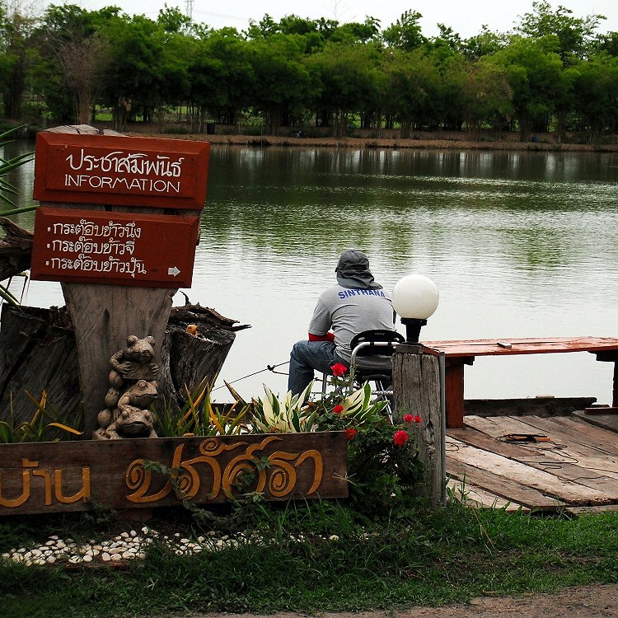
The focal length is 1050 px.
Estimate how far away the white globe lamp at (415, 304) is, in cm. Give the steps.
Opposite edges: (415, 273), (415, 343)
Actual size ≈ 36.1 cm
Size in pixels = 343 - 273 = 70 px
Distance from the camera = focal length * actual size / size in pixels = 1050 * 36.1 / 70 = 541.5 cm
